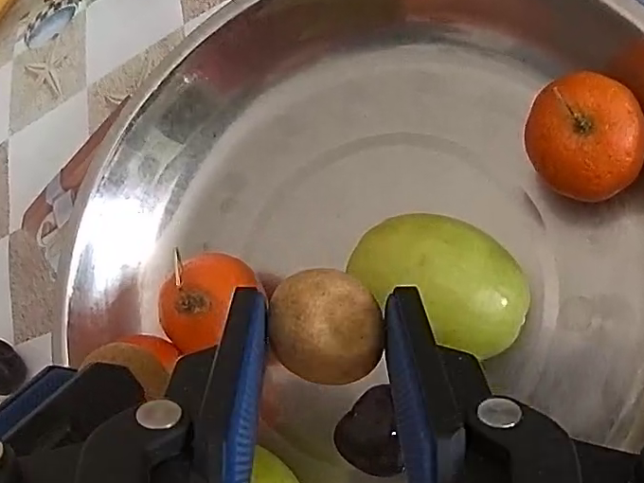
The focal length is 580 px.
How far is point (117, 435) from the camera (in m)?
0.073
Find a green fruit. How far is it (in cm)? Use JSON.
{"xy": [474, 289], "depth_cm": 13.9}
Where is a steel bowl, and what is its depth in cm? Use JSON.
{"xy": [365, 88], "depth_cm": 21.4}
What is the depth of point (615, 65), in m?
0.157
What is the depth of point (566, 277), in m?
0.160
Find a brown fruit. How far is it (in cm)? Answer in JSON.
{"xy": [322, 314], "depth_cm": 11.7}
